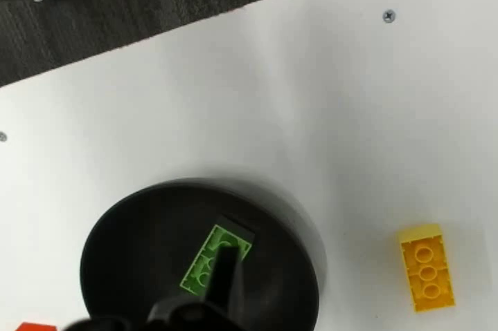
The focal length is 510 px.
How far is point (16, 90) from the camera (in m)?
0.382
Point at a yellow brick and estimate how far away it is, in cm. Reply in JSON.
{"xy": [427, 272], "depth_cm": 39.4}
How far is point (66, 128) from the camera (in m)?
0.389
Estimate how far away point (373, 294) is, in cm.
41.2
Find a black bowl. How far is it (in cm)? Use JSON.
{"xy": [136, 242], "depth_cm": 39.5}
